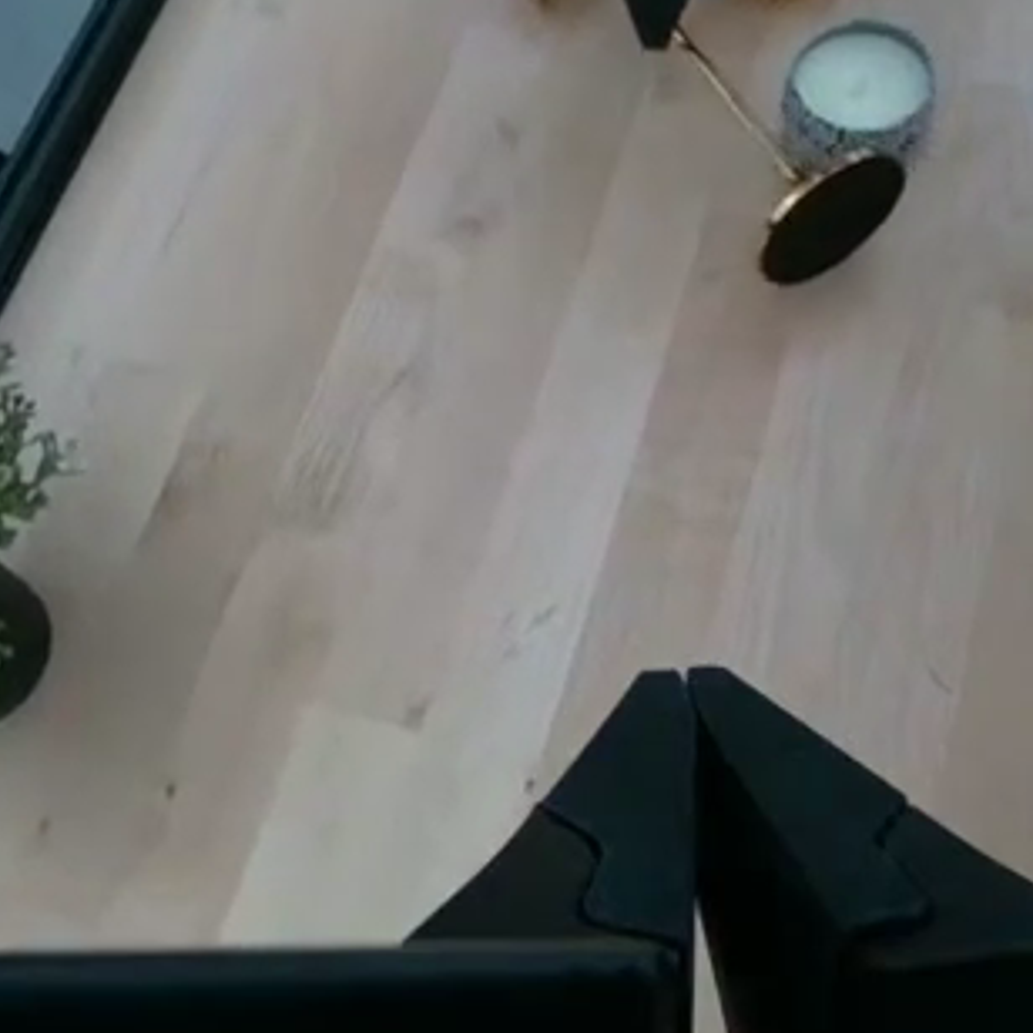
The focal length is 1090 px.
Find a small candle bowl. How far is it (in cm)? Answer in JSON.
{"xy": [856, 102], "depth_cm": 44.4}
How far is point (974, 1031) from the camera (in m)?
0.045
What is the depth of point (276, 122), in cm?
51.5
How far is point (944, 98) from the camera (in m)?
0.482
